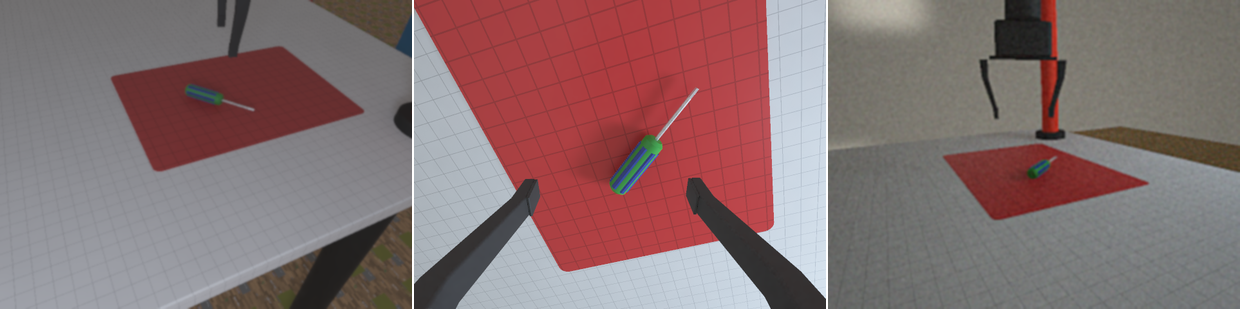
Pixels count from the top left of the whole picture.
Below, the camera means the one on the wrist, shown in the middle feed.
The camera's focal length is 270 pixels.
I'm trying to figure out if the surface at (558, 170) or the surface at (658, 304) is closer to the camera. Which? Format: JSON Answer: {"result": "surface at (558, 170)"}
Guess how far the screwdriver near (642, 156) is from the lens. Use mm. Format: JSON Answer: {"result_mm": 244}
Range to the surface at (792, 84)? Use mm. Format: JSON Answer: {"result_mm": 235}
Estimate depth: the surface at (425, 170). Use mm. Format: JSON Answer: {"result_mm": 274}
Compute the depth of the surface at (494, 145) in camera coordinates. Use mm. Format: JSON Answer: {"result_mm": 260}
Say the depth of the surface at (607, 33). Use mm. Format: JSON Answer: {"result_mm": 216}
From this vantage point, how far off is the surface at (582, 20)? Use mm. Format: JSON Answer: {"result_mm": 211}
